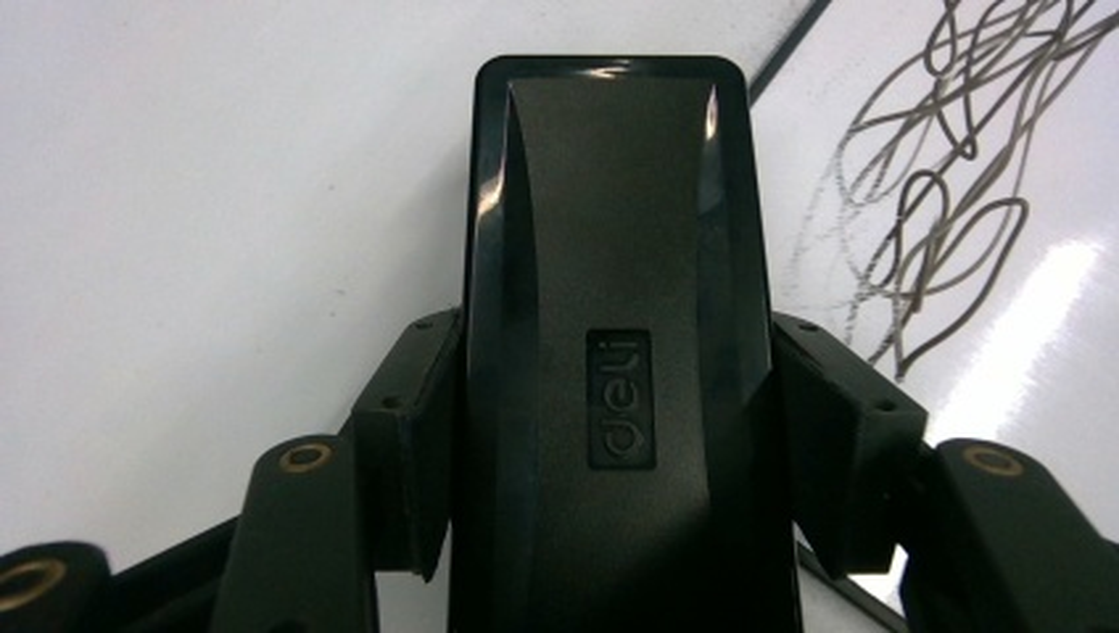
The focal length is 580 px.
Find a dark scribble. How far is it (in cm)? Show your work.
Location: (927, 170)
Edge pixels: (855, 119), (1028, 205)
Size in the image = sqrt((1028 - 855)^2 + (205 - 119)^2) = 193 px
Actual size ≈ 4.0 cm
Depth = focal length * actual size / size in the image = 580 * 4.0 / 193 = 12.0 cm
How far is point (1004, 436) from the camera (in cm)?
11.0
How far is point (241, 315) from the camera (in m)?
0.137
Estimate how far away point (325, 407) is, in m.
0.129
